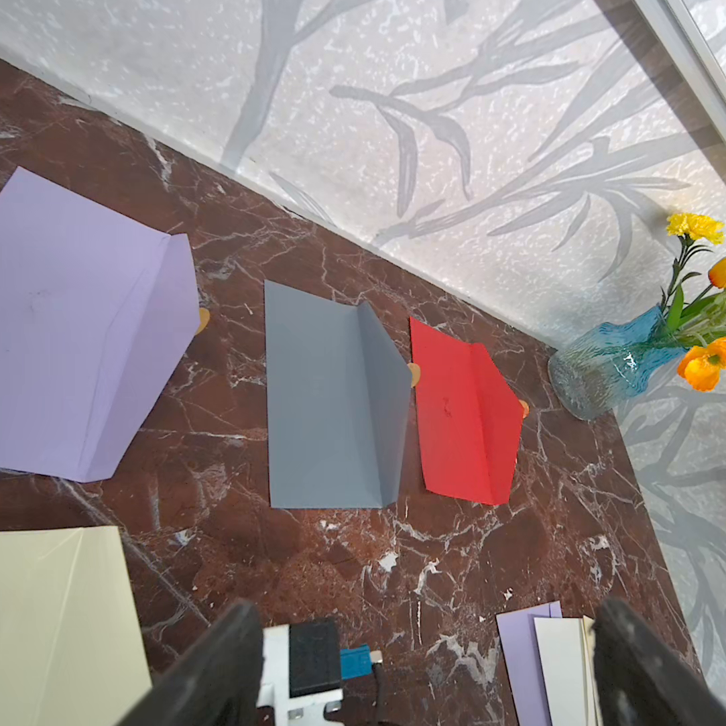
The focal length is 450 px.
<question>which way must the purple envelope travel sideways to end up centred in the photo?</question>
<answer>right</answer>
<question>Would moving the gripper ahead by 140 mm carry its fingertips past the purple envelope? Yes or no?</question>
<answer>no</answer>
